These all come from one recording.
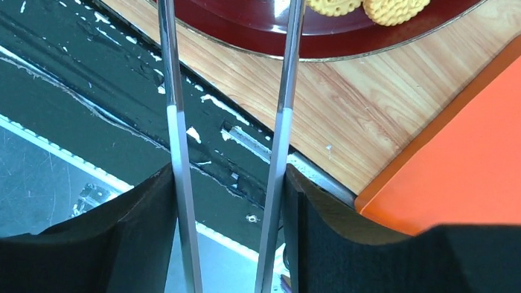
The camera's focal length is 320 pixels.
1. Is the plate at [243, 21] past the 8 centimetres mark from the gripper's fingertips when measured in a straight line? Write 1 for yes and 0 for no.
1
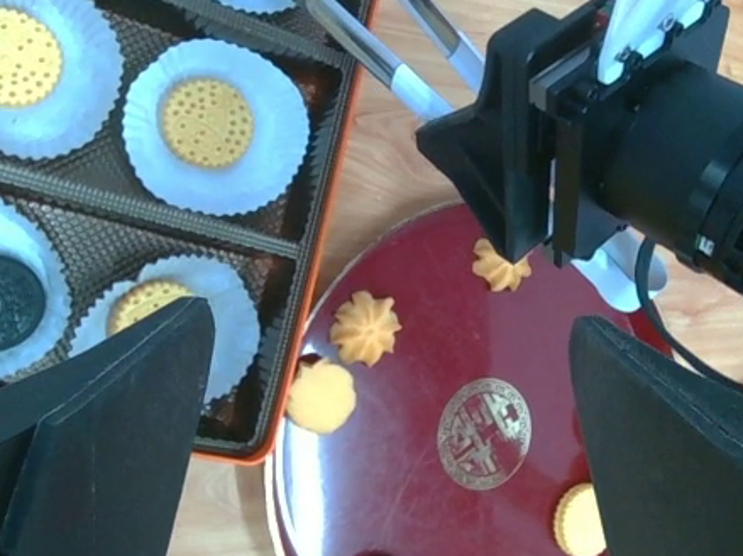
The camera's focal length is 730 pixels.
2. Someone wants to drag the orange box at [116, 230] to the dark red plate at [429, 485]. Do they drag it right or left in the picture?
right
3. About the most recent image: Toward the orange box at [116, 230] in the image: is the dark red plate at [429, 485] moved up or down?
up
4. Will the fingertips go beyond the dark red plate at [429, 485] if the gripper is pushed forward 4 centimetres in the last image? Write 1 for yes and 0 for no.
0
